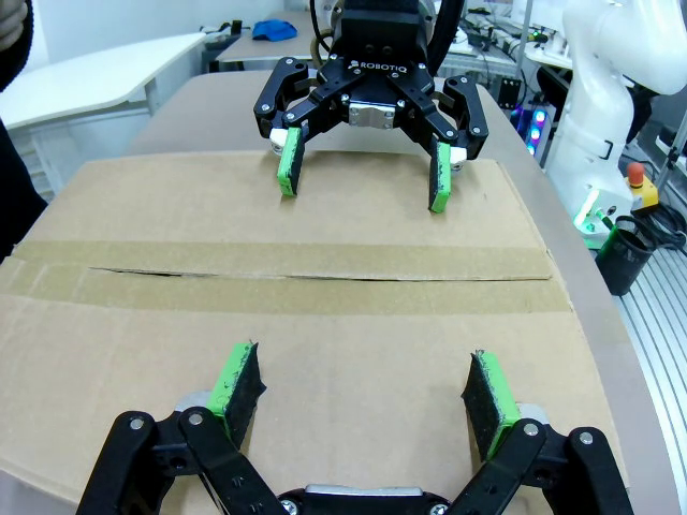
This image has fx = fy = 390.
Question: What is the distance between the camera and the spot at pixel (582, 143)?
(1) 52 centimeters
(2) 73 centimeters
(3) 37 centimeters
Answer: 1

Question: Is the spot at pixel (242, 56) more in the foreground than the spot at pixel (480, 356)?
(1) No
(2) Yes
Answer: 1

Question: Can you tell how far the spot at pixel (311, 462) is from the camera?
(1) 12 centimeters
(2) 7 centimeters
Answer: 1

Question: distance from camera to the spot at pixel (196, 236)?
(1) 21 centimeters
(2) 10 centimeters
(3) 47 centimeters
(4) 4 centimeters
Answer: 1

